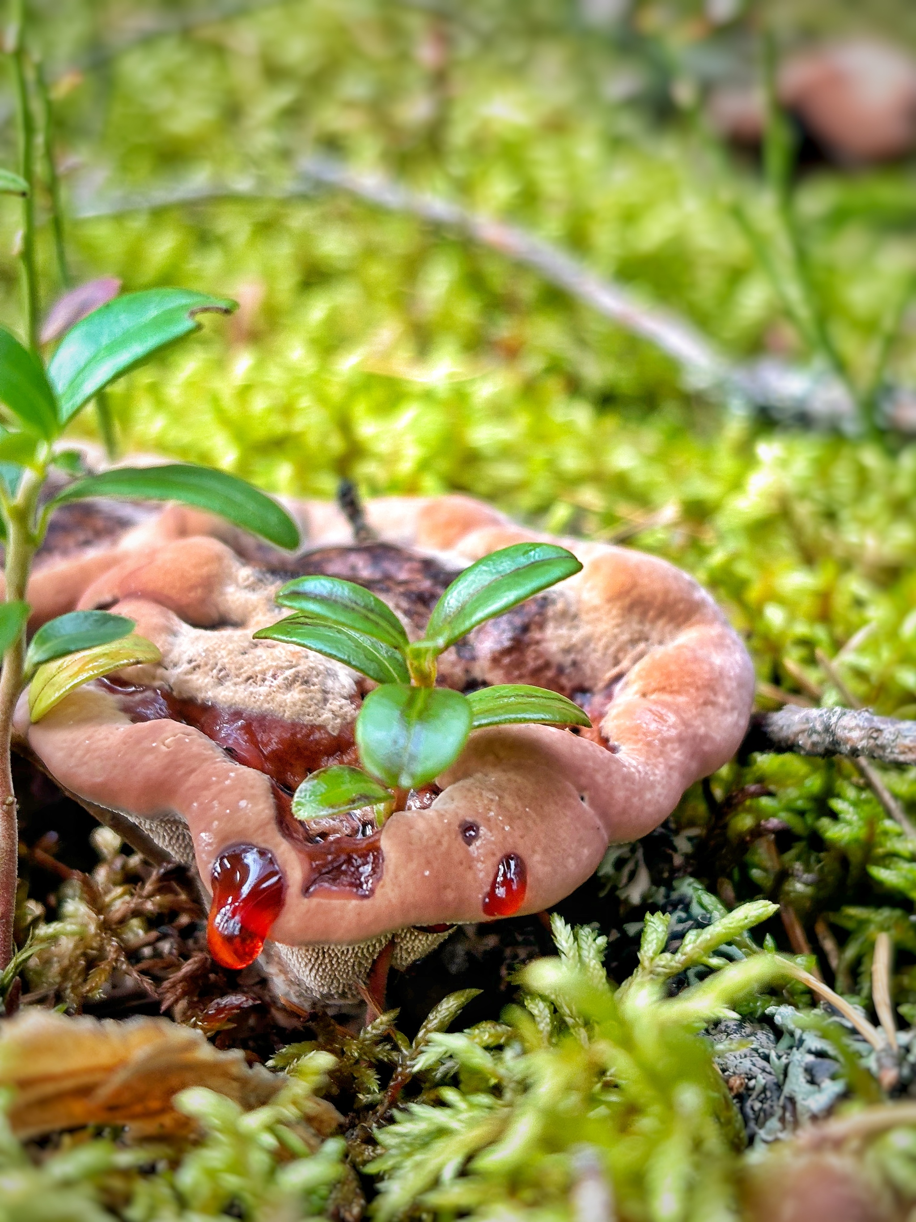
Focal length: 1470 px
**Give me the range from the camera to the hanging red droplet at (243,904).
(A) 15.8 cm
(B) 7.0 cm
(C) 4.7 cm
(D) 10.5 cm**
(D) 10.5 cm

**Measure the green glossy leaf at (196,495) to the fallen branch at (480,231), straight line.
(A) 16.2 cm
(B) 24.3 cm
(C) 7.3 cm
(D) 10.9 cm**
(A) 16.2 cm

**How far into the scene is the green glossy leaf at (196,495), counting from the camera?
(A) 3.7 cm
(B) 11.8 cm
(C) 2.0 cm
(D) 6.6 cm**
(B) 11.8 cm

